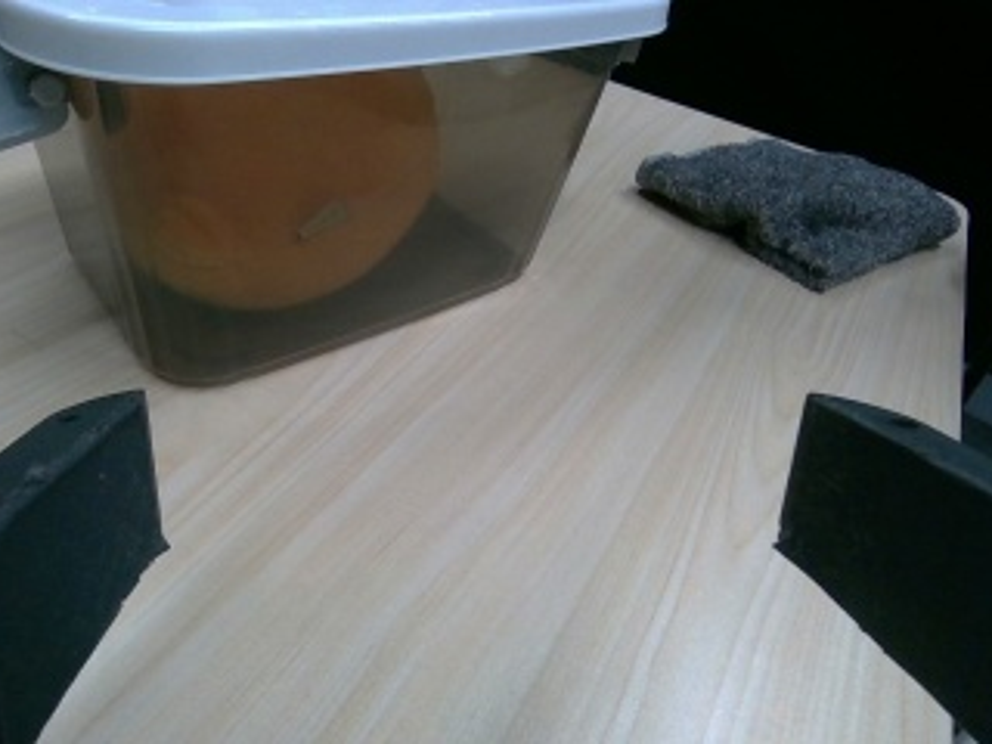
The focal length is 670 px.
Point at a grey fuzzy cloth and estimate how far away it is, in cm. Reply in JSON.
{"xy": [823, 212], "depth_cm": 40.3}
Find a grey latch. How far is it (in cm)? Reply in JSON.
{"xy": [4, 97], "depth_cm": 17.8}
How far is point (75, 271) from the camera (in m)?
0.298
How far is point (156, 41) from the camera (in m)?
0.152
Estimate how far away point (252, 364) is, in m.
0.257
